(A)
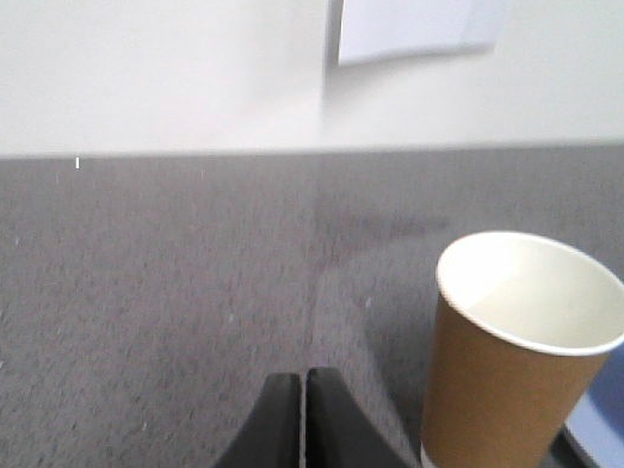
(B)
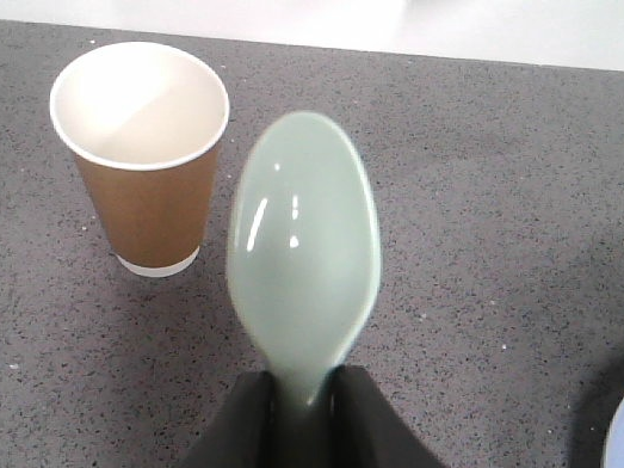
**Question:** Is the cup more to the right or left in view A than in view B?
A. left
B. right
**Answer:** B

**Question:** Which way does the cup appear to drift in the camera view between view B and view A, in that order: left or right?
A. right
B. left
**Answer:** A

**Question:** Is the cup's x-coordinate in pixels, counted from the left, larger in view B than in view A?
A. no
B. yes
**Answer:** A

